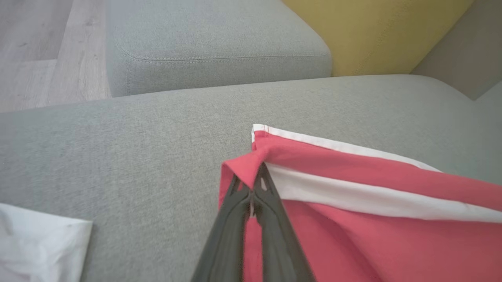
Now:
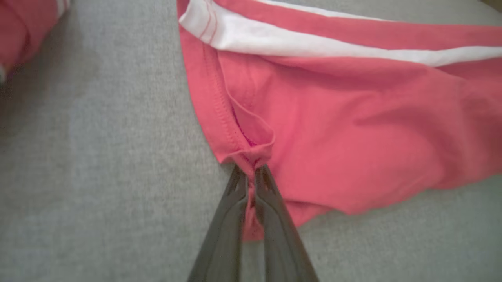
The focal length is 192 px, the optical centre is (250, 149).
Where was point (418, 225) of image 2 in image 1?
out of view
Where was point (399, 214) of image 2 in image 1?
out of view
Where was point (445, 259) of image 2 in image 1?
out of view
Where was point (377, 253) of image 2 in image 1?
out of view
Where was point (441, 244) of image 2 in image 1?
out of view
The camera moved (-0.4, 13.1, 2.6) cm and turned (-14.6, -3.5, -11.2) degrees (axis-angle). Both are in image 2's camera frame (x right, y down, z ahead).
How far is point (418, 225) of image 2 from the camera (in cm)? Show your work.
Same point in image 1: out of view, so can't triangulate
Depth ≈ 12.2 cm
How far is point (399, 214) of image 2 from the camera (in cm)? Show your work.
Same point in image 1: out of view, so can't triangulate
Depth ≈ 12.0 cm
